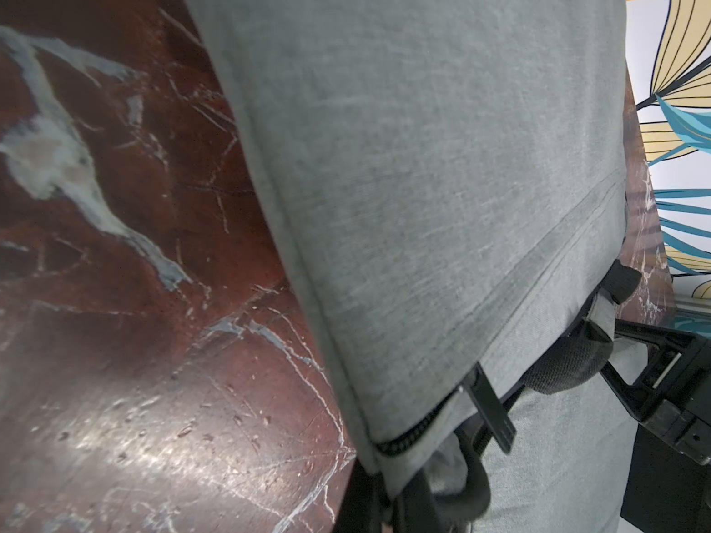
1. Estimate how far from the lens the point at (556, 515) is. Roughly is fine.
Looks like 0.27 metres.
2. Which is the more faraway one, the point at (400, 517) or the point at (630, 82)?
The point at (630, 82) is the farther one.
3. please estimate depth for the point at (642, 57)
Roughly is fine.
About 0.36 metres.
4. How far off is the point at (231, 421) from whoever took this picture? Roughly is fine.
Roughly 0.15 metres from the viewpoint.
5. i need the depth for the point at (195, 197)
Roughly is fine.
Estimated at 0.14 metres.
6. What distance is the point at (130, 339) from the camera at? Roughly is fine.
Maybe 0.13 metres.
